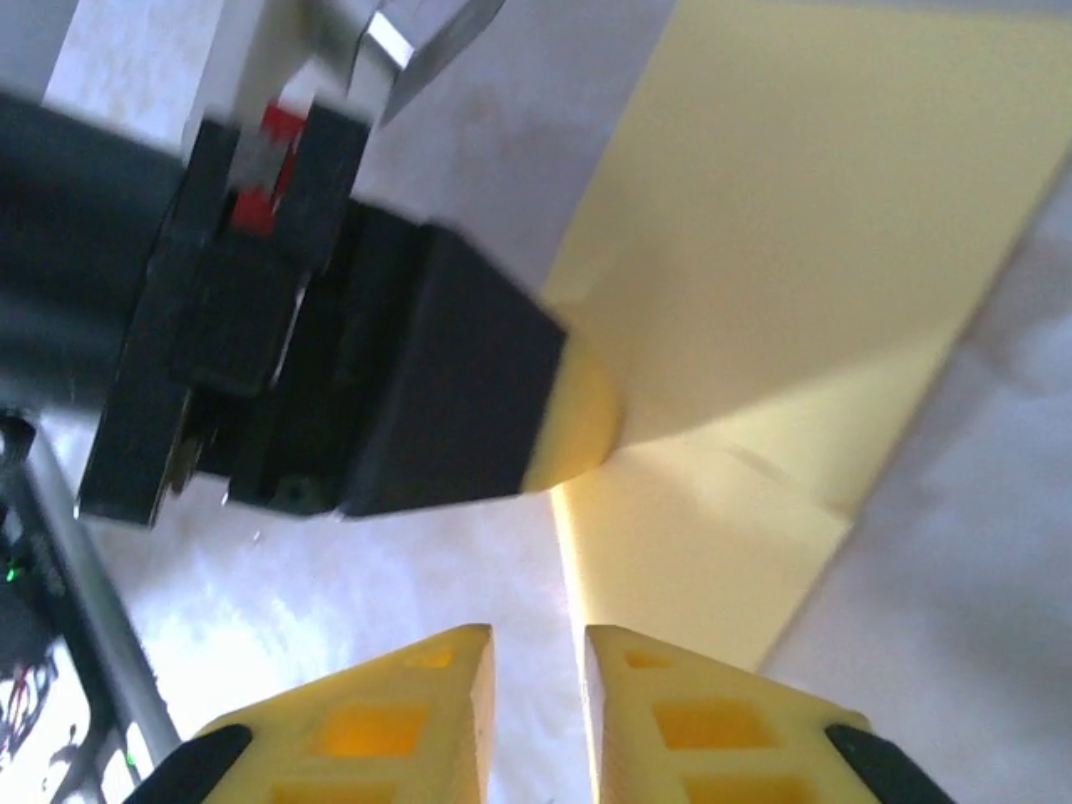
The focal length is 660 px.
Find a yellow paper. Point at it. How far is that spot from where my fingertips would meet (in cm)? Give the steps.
Where the fingertips would meet: at (540, 658), depth ≈ 9.3 cm
Yellow paper: at (821, 180), depth ≈ 14.7 cm
Forward = object depth - fingertip depth = 14.7 - 9.3 = 5.4 cm
Right of the fingertips ≈ 6.4 cm
Down from the fingertips ≈ -8.7 cm
Distance = √(forward² + right² + down²) = √(5.4² + 6.4² + (-8.7)²) = 12.1 cm
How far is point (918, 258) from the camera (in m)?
0.135
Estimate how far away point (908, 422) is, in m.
0.133
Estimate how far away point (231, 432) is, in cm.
12.1
